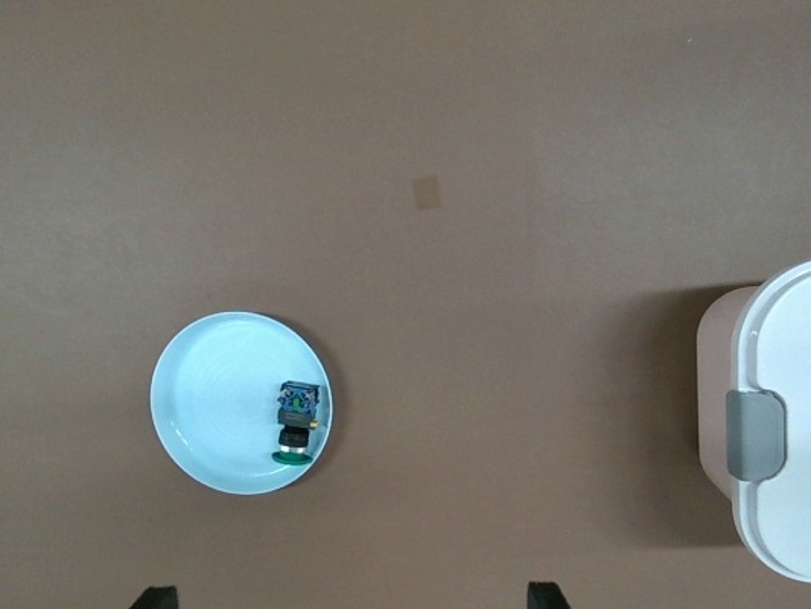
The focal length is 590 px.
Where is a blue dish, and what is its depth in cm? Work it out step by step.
Location: (215, 420)
Edge pixels: (149, 404), (333, 404)
Span in the image = 333 − 149 = 184 px
Real span ≈ 18.6 cm
Depth = focal length × real span ÷ span in the image = 590 × 18.6 ÷ 184 = 59.6 cm
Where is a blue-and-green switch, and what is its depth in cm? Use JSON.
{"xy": [297, 420], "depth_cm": 56.8}
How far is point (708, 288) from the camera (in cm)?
54.5
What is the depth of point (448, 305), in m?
0.567
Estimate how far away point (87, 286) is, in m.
0.594
